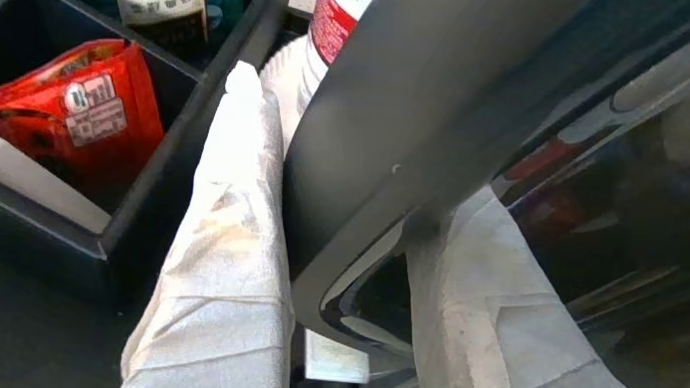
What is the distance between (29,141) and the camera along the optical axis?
22.3 cm

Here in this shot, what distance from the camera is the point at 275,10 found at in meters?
0.265

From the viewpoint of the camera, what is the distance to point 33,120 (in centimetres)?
21.6

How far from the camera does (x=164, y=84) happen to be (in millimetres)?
232

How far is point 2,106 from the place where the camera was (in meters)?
0.208

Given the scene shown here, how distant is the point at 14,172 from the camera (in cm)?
18.7

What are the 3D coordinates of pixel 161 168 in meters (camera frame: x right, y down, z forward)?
(-0.060, -0.008, 0.205)

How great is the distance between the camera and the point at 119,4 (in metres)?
0.242

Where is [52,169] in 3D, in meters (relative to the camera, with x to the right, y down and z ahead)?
(-0.113, -0.009, 0.238)

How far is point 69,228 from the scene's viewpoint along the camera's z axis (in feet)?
0.609

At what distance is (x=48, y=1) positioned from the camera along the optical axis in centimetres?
22.5
